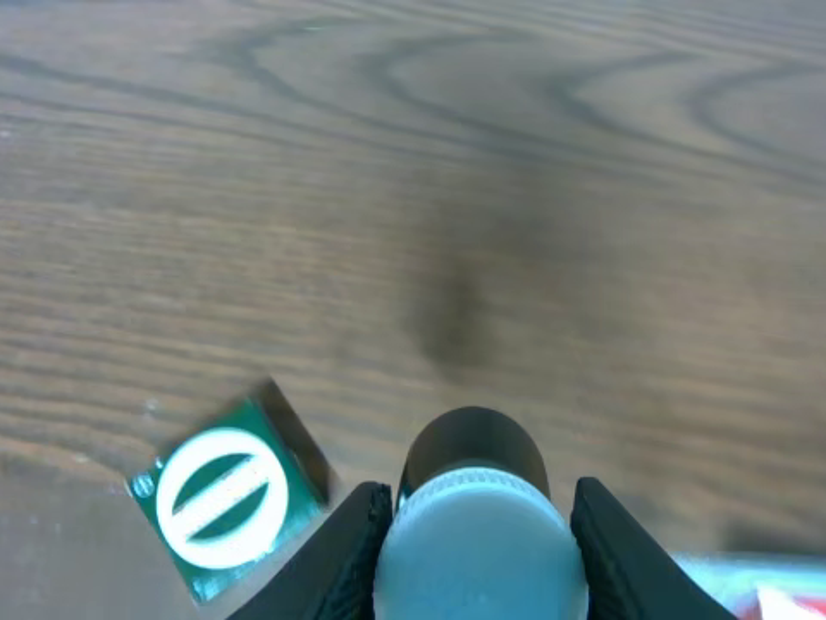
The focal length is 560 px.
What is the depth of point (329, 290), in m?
0.30
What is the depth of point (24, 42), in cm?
33.3
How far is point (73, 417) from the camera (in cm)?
27.5
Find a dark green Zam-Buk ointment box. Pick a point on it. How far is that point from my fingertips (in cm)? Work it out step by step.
Where the fingertips would meet: pixel (460, 509), depth ≈ 9.5 cm
Dark green Zam-Buk ointment box: pixel (229, 496), depth ≈ 24.5 cm
Ahead = object depth - fingertip depth = 24.5 - 9.5 = 15.0 cm
Right of the fingertips ≈ -10.3 cm
Down from the fingertips ≈ 4.8 cm
Straight-line distance = sqrt(ahead^2 + right^2 + down^2) = sqrt(15.0^2 + (-10.3)^2 + 4.8^2) = 18.8 cm
